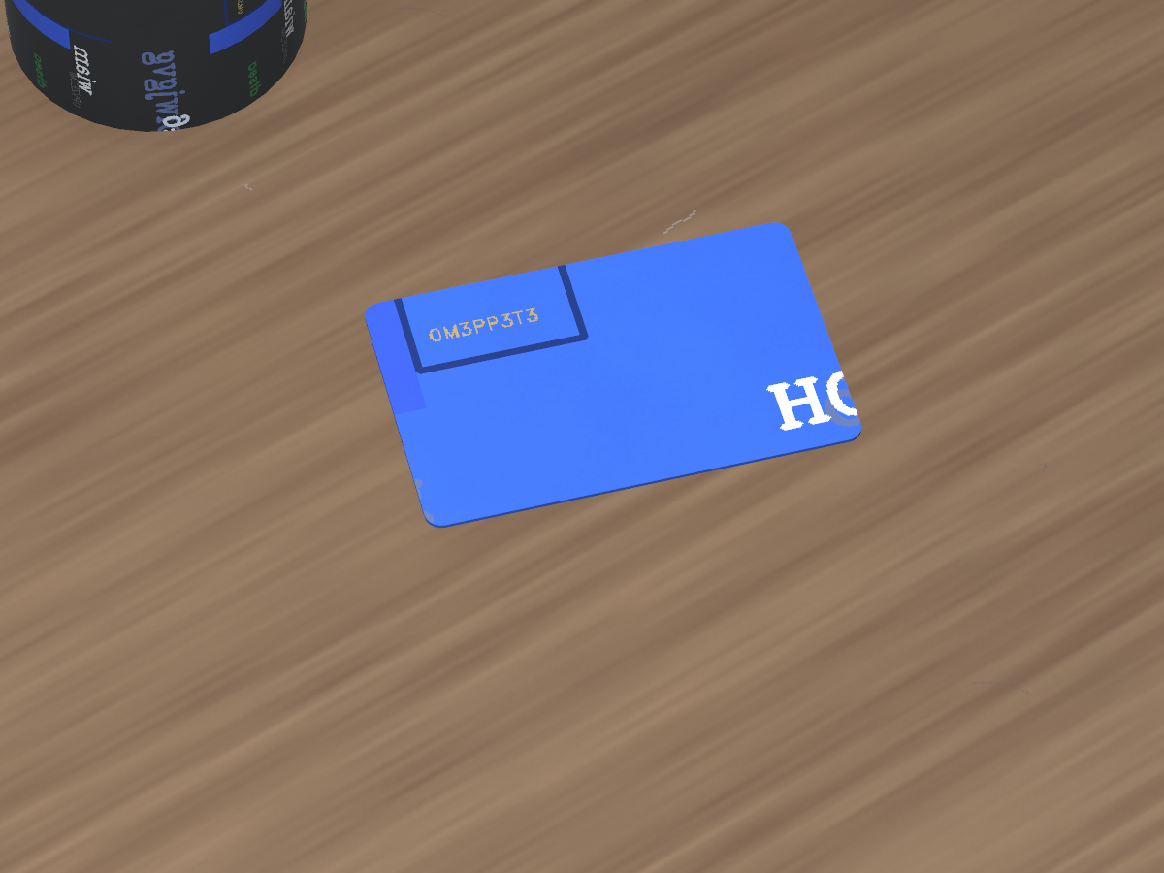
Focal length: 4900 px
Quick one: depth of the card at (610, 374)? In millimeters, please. Approx. 944 mm.
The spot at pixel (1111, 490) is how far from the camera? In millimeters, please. Approx. 931 mm.
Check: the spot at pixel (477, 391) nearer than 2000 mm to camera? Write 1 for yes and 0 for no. 1
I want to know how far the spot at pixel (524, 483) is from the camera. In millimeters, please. Approx. 929 mm.
